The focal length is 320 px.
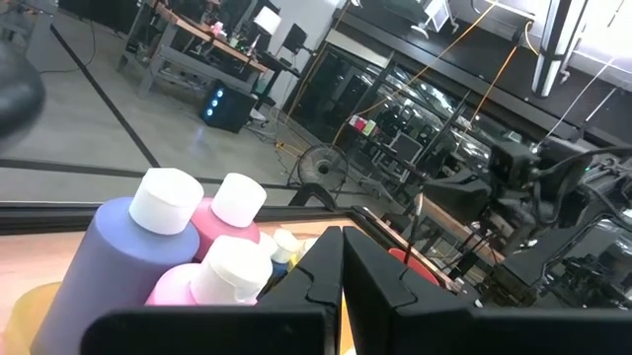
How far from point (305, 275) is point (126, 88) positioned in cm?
384.2

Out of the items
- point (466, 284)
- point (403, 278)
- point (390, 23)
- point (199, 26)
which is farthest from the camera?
point (390, 23)

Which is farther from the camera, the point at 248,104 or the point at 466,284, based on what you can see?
the point at 248,104

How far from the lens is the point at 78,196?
1.603 meters

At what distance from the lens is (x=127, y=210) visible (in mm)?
148

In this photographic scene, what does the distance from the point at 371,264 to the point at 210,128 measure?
3.833 metres

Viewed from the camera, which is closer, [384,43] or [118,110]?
[118,110]

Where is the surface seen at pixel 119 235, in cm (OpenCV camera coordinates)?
(-8.6, 2.4, 13.8)

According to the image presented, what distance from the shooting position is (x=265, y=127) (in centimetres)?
480.0

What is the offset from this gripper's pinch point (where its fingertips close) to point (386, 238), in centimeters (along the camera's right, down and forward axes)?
(16.4, 12.8, 70.5)

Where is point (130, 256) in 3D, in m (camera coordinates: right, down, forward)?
(-0.079, 0.032, 0.134)

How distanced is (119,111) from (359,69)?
3.268 meters

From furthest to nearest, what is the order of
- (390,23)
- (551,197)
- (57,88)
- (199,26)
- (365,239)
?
(390,23), (199,26), (57,88), (551,197), (365,239)

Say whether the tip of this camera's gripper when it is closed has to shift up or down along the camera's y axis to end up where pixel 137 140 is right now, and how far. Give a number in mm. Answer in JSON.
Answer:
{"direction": "up", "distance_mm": 329}

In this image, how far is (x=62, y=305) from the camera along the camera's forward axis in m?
0.148

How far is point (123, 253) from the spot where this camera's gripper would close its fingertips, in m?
0.096

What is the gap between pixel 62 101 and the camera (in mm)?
2324

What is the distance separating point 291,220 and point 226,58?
137.49 inches

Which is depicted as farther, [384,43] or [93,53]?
[384,43]

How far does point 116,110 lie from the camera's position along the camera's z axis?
267.3cm

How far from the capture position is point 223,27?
338.7 cm

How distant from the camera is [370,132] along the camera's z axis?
15.141 feet

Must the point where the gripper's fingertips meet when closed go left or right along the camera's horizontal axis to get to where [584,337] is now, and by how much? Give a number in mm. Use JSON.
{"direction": "right", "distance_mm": 21}

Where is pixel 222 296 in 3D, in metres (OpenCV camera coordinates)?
(-0.036, 0.044, 0.122)

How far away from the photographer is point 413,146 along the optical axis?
14.230ft

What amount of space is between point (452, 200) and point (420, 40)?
4.655 metres

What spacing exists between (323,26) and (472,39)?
2106mm
